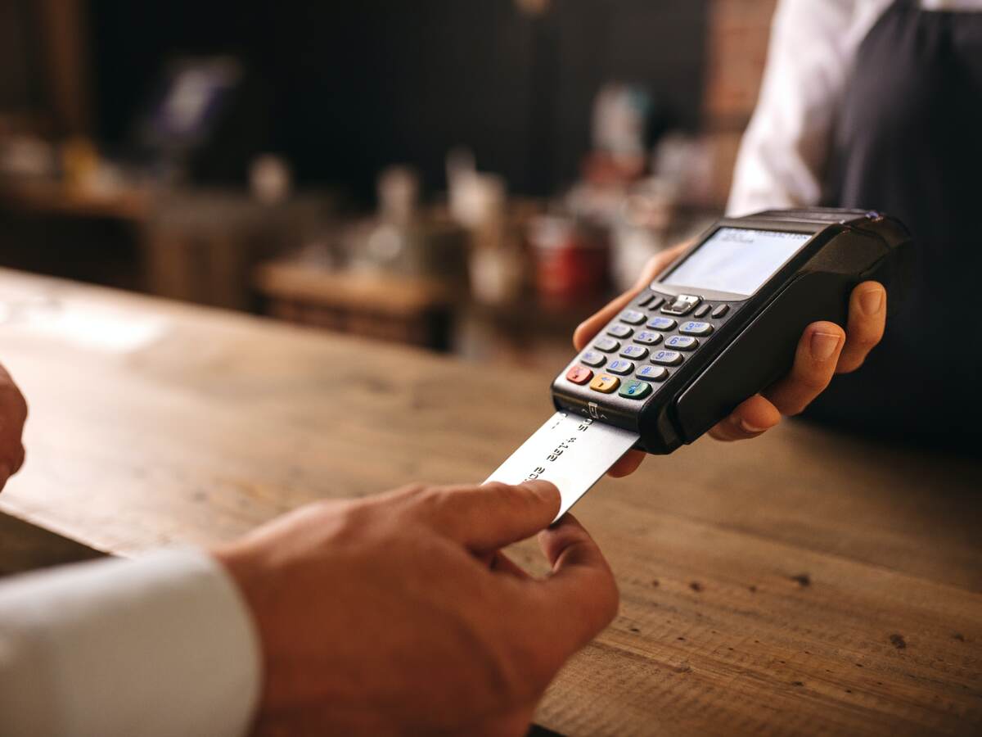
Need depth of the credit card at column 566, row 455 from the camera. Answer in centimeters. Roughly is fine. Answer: 74
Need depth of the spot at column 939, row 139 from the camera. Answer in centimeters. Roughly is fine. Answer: 97
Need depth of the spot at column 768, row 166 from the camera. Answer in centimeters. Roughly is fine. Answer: 108
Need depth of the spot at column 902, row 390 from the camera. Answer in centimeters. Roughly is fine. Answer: 100
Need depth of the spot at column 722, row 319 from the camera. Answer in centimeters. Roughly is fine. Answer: 77
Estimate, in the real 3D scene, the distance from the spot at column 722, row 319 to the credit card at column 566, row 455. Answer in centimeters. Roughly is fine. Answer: 12
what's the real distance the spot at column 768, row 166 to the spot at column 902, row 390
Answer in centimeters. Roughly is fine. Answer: 21
